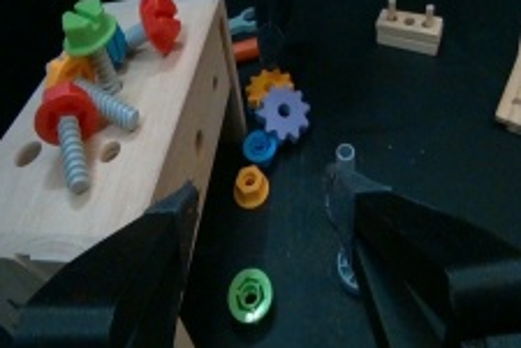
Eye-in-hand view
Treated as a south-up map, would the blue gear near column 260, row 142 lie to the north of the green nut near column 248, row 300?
no
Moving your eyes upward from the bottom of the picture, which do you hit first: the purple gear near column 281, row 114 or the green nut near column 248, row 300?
the green nut
